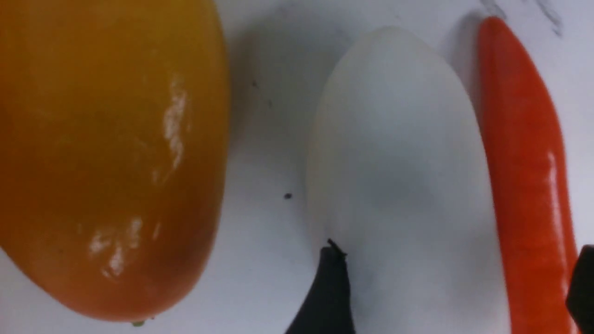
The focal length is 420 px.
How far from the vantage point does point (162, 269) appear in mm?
114

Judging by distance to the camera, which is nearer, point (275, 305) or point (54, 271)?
point (54, 271)

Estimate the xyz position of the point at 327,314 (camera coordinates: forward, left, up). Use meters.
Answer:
(0.080, -0.005, -0.027)

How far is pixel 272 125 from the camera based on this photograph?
0.162 metres

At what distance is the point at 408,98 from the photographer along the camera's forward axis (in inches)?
4.54

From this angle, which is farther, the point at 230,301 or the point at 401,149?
the point at 230,301

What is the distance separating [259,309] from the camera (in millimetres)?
179

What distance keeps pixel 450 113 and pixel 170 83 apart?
0.077 metres

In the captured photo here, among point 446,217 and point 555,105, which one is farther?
point 555,105

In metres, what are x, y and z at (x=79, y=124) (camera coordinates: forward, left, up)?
(0.100, 0.052, 0.011)

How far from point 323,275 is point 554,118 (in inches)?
4.40

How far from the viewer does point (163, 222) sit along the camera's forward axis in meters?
0.110

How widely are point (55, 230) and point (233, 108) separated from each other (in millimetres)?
76

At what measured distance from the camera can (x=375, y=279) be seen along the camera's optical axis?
11.1 cm

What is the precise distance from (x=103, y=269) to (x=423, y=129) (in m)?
0.092

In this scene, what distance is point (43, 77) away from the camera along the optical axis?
98 mm

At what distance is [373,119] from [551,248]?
0.094 m

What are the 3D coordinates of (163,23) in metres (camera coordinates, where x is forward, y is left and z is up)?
(0.105, 0.034, 0.037)

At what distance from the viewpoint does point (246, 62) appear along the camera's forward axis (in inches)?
6.17

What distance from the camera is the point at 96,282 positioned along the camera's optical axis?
109mm

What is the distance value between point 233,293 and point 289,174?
0.185ft
